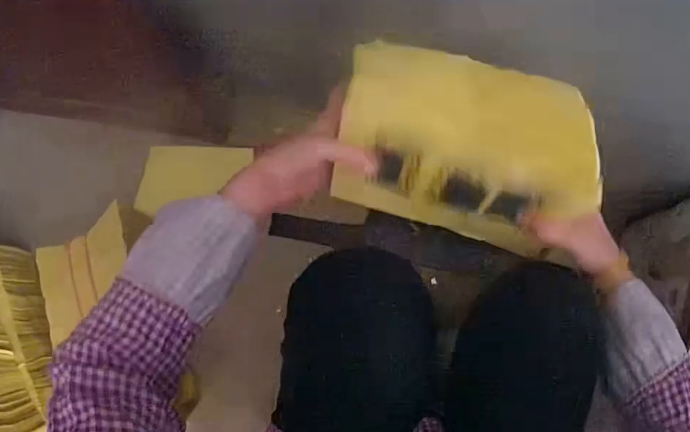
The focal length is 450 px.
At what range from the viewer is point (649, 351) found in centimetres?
31.8

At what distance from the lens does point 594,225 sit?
1.143 ft

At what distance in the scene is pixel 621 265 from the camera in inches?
14.01

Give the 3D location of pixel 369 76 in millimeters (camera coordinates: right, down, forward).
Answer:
(19, -108, 336)

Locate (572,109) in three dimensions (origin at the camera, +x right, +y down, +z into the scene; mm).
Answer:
(195, -92, 339)

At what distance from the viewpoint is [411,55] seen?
33.8cm

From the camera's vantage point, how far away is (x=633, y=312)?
0.331 metres

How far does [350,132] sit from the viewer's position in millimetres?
355

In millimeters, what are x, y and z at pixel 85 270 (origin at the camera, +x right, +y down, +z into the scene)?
(-463, 95, 696)

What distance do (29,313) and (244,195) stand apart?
2.387 ft

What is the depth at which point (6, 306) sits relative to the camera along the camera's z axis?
0.693 meters

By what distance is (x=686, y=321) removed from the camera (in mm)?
453

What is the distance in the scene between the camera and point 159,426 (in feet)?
0.911

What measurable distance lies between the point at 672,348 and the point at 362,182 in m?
0.331
